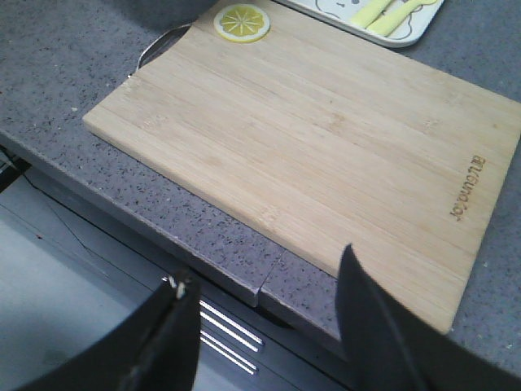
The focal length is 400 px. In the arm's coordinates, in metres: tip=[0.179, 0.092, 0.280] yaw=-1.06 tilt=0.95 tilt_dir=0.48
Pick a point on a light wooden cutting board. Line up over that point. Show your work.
Light wooden cutting board: pixel (328, 140)
Going straight down, the gripper lands at: (260, 382)
Offset right in the picture ≈ 0.062 m
Offset up in the picture ≈ 0.186 m
Picture right, in the arm's axes = (cos(yaw), sin(yaw)) = (cos(-1.06), sin(-1.06)) = (0.489, -0.872)
Picture up, in the arm's axes = (-sin(yaw), cos(yaw)) = (0.872, 0.489)
Move = offset right × picture right + offset up × picture up = 0.062 × (0.489, -0.872) + 0.186 × (0.872, 0.489) = (0.193, 0.037) m
Goal = tip + move = (0.179, 0.092) + (0.193, 0.037) = (0.372, 0.129) m
Distance to move = √(0.193² + 0.037²) = 0.197 m
Lined up before the move (within 0.02 m)? 0.197 ≥ 0.02, so no
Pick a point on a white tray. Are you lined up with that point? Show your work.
White tray: pixel (405, 32)
Going straight down, the gripper lands at: (260, 382)
Offset right in the picture ≈ 0.165 m
Offset up in the picture ≈ 0.346 m
Picture right, in the arm's axes = (cos(yaw), sin(yaw)) = (cos(-1.06), sin(-1.06)) = (0.489, -0.872)
Picture up, in the arm's axes = (-sin(yaw), cos(yaw)) = (0.872, 0.489)
Move = offset right × picture right + offset up × picture up = 0.165 × (0.489, -0.872) + 0.346 × (0.872, 0.489) = (0.382, 0.025) m
Goal = tip + move = (0.179, 0.092) + (0.382, 0.025) = (0.561, 0.117) m
Distance to move = √(0.382² + 0.025²) = 0.383 m
Lined up (within 0.02 m)? 0.383 ≥ 0.02, so no
